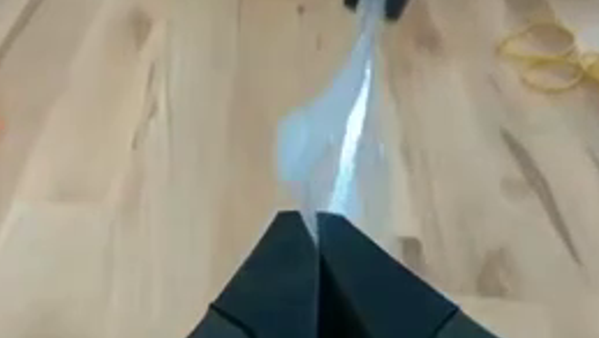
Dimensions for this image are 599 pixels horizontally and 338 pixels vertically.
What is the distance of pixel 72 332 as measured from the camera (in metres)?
0.267

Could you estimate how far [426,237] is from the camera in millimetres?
334

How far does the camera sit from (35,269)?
0.286m

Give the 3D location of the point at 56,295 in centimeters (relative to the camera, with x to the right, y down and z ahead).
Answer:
(-9.1, 4.7, 27.7)

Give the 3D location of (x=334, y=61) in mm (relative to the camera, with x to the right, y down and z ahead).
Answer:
(20, -63, 439)

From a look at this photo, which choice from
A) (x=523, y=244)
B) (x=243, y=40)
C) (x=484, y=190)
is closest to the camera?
(x=523, y=244)

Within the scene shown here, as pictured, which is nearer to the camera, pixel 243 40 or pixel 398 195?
pixel 398 195

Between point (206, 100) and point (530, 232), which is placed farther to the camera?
point (206, 100)

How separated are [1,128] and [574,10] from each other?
0.400m

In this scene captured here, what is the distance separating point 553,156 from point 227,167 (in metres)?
0.170

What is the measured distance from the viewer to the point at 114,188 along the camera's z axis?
328mm

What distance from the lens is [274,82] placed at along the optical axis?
1.360 ft

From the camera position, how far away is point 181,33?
0.442 meters

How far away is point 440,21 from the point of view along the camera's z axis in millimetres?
498

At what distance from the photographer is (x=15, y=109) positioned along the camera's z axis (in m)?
0.361

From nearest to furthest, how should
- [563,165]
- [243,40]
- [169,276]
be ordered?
[169,276] < [563,165] < [243,40]

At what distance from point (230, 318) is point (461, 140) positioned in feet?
1.101

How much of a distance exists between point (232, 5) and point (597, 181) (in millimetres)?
240

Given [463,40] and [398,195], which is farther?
[463,40]

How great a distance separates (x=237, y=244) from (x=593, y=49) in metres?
0.303

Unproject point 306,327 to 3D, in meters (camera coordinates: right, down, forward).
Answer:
(0.001, 0.015, 0.072)

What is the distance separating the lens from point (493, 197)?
0.362m

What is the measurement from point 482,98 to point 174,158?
184mm
